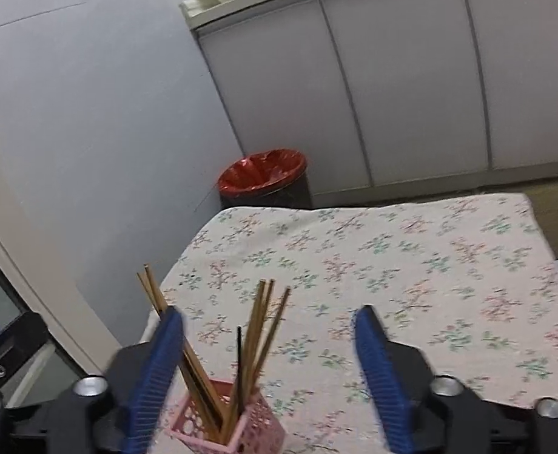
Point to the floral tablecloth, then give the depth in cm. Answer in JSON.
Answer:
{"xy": [423, 287], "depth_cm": 48.2}

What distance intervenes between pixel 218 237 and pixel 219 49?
674 mm

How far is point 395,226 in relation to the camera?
604mm

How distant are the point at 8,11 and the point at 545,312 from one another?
3.159 feet

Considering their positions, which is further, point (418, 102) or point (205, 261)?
point (418, 102)

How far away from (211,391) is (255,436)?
2.51 inches

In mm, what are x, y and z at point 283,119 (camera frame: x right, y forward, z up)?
(15, 1150, 340)

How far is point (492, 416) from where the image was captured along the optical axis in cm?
7.1

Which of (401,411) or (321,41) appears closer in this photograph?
(401,411)

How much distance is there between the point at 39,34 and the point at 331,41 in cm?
75.9

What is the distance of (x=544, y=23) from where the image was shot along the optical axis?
0.736m

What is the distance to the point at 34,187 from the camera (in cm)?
54.2

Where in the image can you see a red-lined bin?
[265, 178]

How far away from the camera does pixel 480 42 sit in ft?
2.756

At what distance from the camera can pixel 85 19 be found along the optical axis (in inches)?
25.49

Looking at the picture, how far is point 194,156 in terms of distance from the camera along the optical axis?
39.47 inches

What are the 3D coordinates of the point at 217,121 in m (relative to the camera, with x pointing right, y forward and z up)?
(-0.193, 1.134, 0.330)

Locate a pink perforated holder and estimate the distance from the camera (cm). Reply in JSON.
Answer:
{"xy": [238, 439], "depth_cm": 28.3}

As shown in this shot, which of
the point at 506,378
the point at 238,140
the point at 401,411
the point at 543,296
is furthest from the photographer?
the point at 238,140

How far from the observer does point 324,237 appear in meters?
0.645
